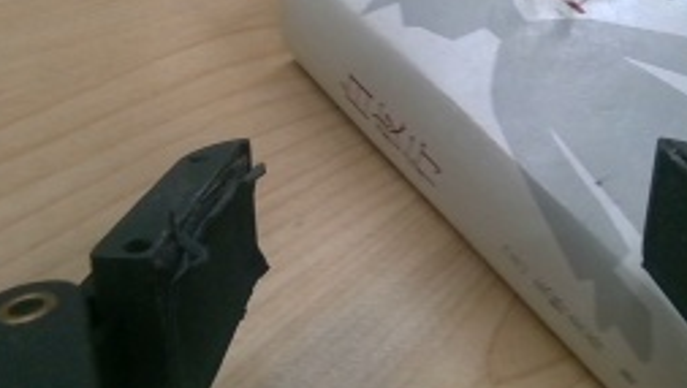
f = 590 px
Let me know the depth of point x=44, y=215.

14.9 cm

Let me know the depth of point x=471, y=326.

14.4 cm

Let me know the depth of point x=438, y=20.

14.8 cm

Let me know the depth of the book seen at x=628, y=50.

13.7 cm

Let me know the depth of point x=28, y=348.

6.2 cm

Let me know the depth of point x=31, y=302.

6.9 cm

